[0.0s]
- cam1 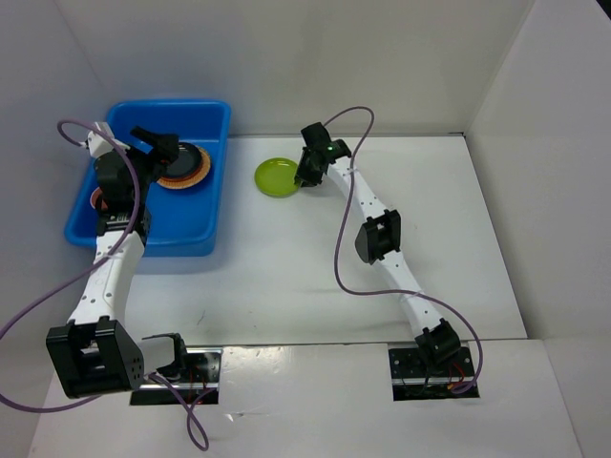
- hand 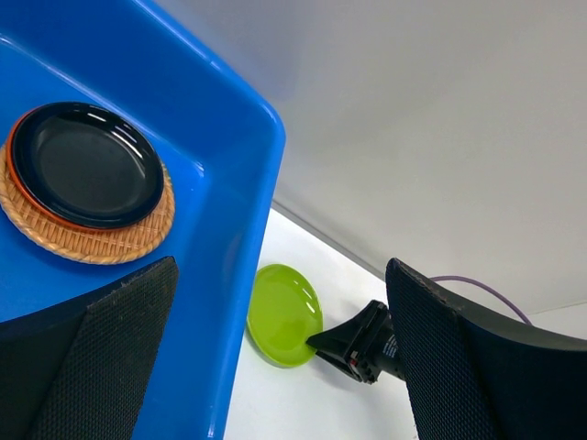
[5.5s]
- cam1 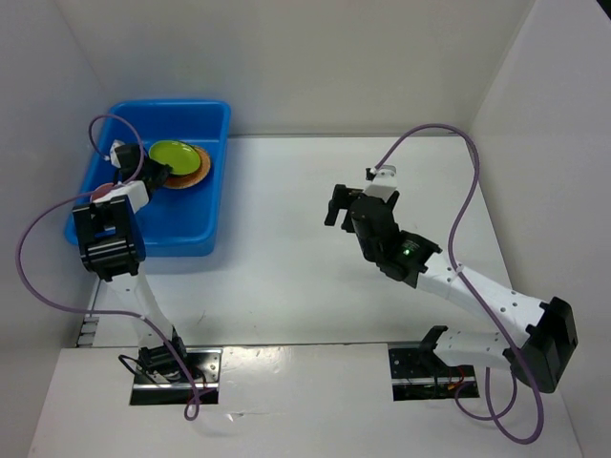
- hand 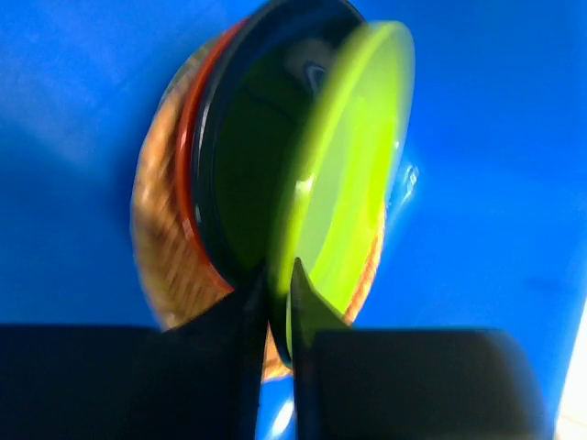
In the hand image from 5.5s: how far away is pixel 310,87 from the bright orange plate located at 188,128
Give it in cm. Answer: 6.3 centimeters
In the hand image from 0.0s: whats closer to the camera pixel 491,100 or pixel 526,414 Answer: pixel 526,414
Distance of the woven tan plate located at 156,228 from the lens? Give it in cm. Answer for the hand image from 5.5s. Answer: 14.0 centimeters
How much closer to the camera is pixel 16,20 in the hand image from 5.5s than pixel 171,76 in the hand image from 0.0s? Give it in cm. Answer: 30.7 centimeters
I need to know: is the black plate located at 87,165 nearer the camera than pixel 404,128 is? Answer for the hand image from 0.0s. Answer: yes
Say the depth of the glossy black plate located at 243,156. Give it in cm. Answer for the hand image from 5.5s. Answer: 15.2 centimeters
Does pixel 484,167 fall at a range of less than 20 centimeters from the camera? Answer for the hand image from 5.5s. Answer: no
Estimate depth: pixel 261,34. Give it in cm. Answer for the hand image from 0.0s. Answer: 42.6 centimeters
